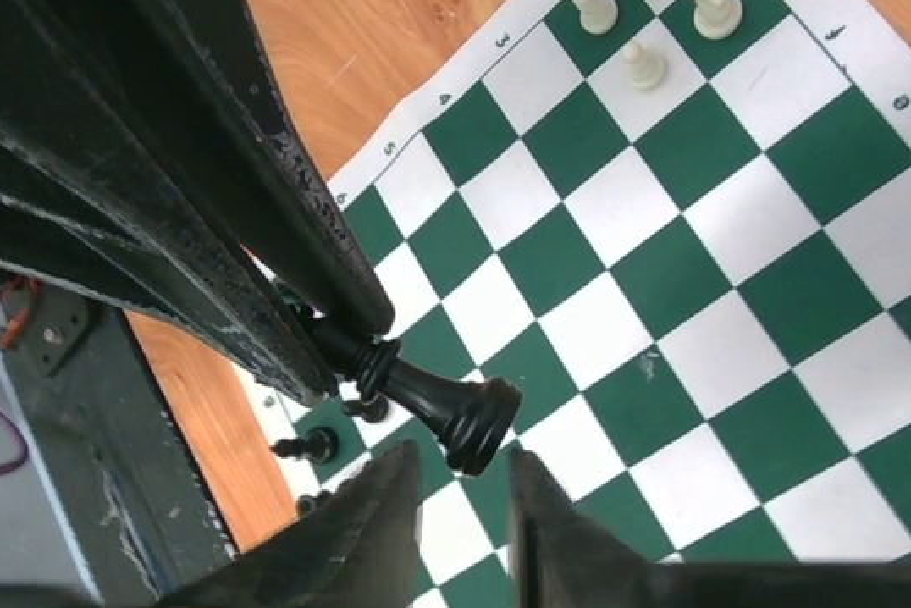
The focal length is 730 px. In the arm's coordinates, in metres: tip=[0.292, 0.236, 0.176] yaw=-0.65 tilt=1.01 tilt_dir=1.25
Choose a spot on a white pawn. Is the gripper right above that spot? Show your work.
White pawn: pixel (595, 4)
Spot straight below the gripper: (661, 437)
Gap right in the image ≈ -0.022 m
Gap up in the image ≈ 0.181 m
Image right, in the arm's axes = (cos(yaw), sin(yaw)) = (cos(-0.65), sin(-0.65)) = (0.796, -0.605)
Image up, in the arm's axes = (-sin(yaw), cos(yaw)) = (0.605, 0.796)
Move = gap right × image right + gap up × image up = -0.022 × (0.796, -0.605) + 0.181 × (0.605, 0.796) = (0.092, 0.157) m
New position = tip + move = (0.292, 0.236) + (0.092, 0.157) = (0.384, 0.393) m
Length of the move = √(0.092² + 0.157²) = 0.182 m
Lined up (within 0.02 m)? 0.182 ≥ 0.02, so no
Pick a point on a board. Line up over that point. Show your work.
Board: pixel (679, 253)
Spot straight below the gripper: (661, 437)
Gap right in the image ≈ 0.009 m
Gap up in the image ≈ 0.074 m
Image right, in the arm's axes = (cos(yaw), sin(yaw)) = (cos(-0.65), sin(-0.65)) = (0.796, -0.605)
Image up, in the arm's axes = (-sin(yaw), cos(yaw)) = (0.605, 0.796)
Move = gap right × image right + gap up × image up = 0.009 × (0.796, -0.605) + 0.074 × (0.605, 0.796) = (0.052, 0.053) m
New position = tip + move = (0.292, 0.236) + (0.052, 0.053) = (0.344, 0.289) m
Length of the move = √(0.052² + 0.053²) = 0.074 m
Lined up to begin with (within 0.02 m)? 0.074 ≥ 0.02, so no
